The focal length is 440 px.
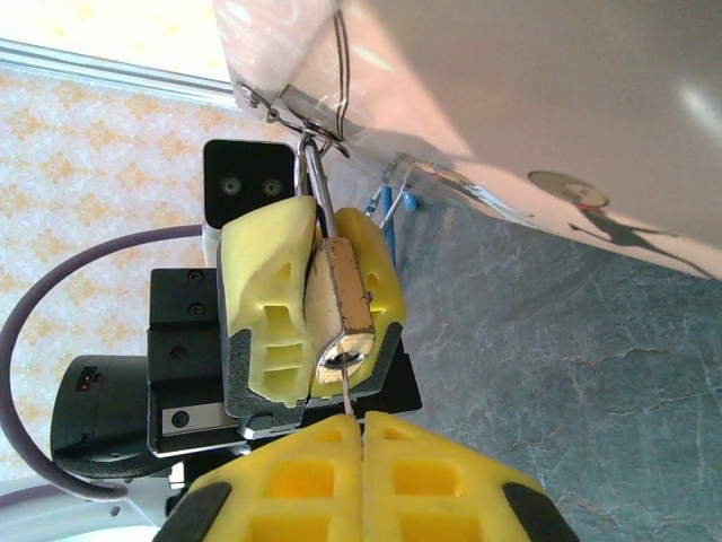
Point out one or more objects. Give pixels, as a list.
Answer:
- key [348,390]

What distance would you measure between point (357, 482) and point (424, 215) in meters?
0.289

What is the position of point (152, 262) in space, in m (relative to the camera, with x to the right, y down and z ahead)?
(-0.395, -0.009, 0.815)

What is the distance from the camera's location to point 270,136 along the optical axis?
2.956 ft

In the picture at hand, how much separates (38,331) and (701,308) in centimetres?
89.5

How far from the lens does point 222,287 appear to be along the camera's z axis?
0.432ft

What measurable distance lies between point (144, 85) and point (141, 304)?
407mm

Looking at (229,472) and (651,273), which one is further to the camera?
(651,273)

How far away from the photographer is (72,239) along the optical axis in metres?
0.777

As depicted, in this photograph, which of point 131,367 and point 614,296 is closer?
point 614,296

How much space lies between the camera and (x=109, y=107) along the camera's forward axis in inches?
32.08

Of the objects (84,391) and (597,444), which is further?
(84,391)

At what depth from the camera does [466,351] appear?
0.263 metres

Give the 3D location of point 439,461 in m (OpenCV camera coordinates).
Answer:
(0.012, 0.031, 0.071)

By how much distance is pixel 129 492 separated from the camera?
273 millimetres

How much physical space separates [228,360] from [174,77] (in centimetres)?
86.4

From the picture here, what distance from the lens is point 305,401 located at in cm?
14.3

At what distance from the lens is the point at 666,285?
0.471 feet
